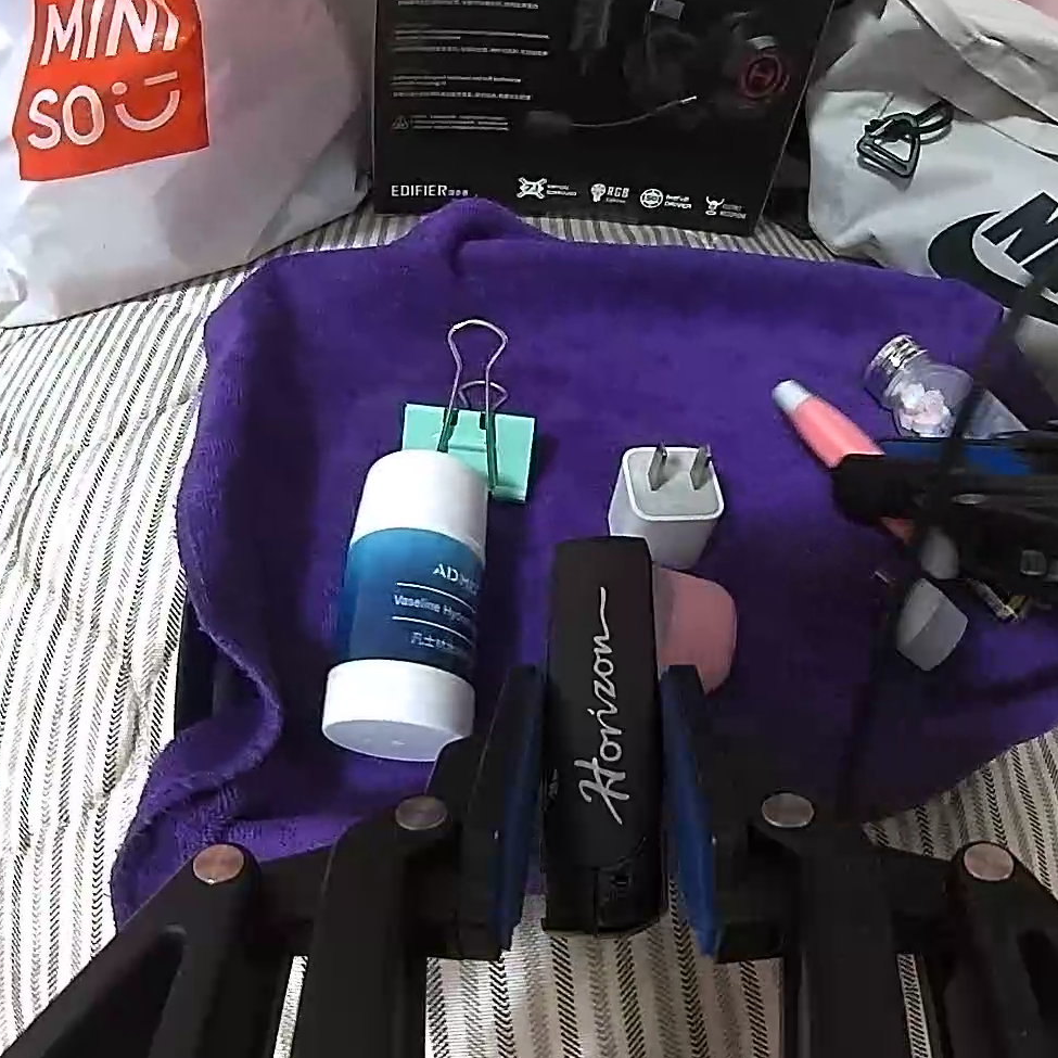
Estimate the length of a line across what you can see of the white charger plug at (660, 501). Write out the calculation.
True size ≈ 3.1 cm
Endpoints: (614, 491), (721, 516)
Size in the image = sqrt((721 - 614)^2 + (516 - 491)^2) = 110 px
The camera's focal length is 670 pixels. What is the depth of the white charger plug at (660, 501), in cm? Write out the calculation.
Depth = focal length * true size / size in the image = 670 * 3.1 / 110 = 18.9 cm
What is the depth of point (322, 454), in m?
0.21
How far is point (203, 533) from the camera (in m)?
0.15
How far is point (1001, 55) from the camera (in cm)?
21.5
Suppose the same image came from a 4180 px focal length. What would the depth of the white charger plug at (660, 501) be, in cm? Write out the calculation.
Depth = focal length * true size / size in the image = 4180 * 3.1 / 110 = 117.8 cm
